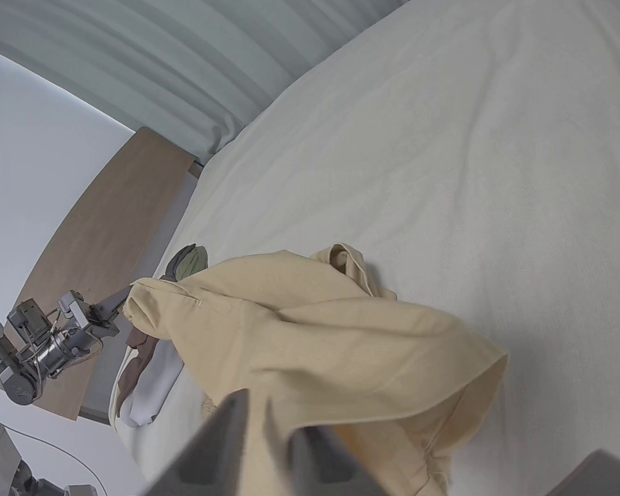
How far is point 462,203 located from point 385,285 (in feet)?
0.356

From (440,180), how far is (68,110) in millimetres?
1770

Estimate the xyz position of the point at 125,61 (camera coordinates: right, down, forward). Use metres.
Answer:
(-0.877, -0.982, 0.828)

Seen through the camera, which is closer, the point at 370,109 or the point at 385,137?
the point at 385,137

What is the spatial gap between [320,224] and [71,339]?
0.411 meters

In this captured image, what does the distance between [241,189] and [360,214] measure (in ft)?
1.546

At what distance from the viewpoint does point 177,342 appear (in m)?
0.254

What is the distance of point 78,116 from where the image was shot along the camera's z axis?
0.904m

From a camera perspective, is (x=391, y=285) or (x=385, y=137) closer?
(x=391, y=285)

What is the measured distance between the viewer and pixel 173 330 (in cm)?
26.1

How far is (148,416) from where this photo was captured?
1.183ft

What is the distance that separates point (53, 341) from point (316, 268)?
1.293 feet

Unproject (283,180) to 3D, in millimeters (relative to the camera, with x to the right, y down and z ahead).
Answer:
(-55, -146, 513)

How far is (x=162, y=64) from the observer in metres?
0.906

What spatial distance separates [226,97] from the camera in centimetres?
109.5

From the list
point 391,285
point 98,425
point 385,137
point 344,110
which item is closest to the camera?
point 391,285

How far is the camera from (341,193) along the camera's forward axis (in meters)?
0.355

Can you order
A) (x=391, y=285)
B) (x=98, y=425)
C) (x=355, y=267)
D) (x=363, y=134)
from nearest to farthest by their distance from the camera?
(x=355, y=267) < (x=391, y=285) < (x=363, y=134) < (x=98, y=425)

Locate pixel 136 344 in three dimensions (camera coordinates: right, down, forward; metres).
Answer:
(-0.466, 0.262, 0.521)

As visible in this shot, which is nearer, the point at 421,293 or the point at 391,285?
the point at 421,293

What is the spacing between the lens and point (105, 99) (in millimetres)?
929

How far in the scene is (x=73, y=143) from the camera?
86.2cm

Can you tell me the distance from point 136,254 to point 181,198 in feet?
1.465
